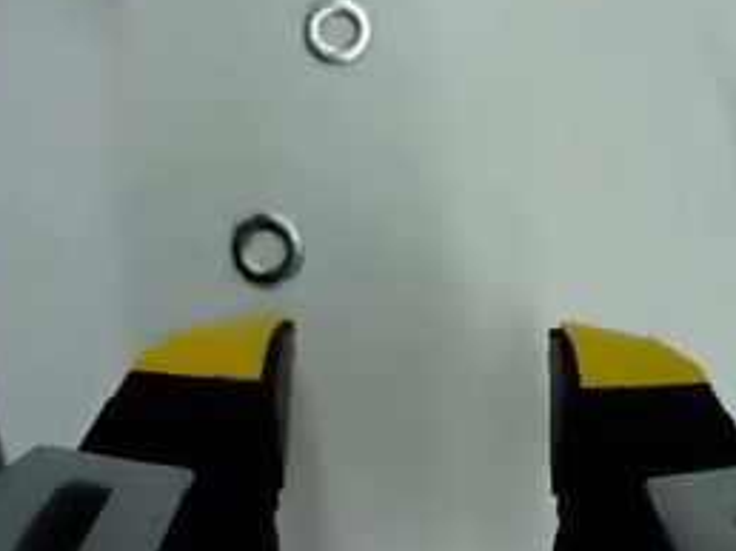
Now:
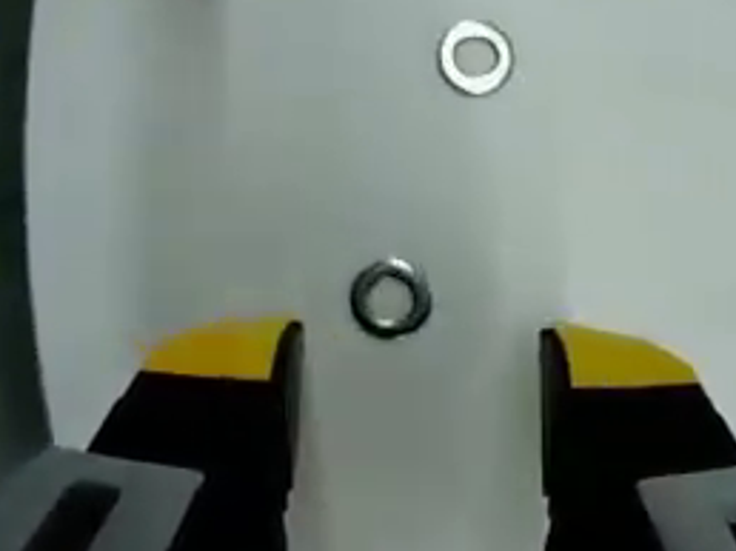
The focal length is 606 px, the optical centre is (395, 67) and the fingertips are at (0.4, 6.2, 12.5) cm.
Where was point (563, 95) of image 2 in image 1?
[431, 62]
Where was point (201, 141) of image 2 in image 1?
[109, 124]
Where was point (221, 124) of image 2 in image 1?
[125, 107]
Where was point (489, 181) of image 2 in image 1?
[356, 140]
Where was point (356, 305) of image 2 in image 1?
[238, 257]
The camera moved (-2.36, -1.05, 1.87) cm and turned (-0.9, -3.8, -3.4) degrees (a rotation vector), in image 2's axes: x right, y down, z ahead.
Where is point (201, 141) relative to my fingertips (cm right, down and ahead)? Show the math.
In image 1: (109, 124)
Lens distortion: too large to triangulate
Depth: about 14.8 cm
Right of the camera: about -5.0 cm
Down from the camera: about 1.9 cm
From the fingertips = (right, down, depth) - fingertips = (-5.0, 1.9, 14.8) - (0.4, 6.2, 12.5) = (-5.4, -4.3, 2.3) cm
Between the fingers? no
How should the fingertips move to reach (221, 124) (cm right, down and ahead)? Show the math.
In image 1: (125, 107)
Lens distortion: too large to triangulate
Depth: about 14.9 cm
Right of the camera = (x - centre x) * depth / focal length = (221 - 395) * 14.9 / 606 = -4.3 cm
Down from the camera = (y - centre y) * depth / focal length = (124 - 67) * 14.9 / 606 = 1.4 cm
From the fingertips = (right, down, depth) - fingertips = (-4.3, 1.4, 14.9) - (0.4, 6.2, 12.5) = (-4.7, -4.8, 2.4) cm
Between the fingers? no
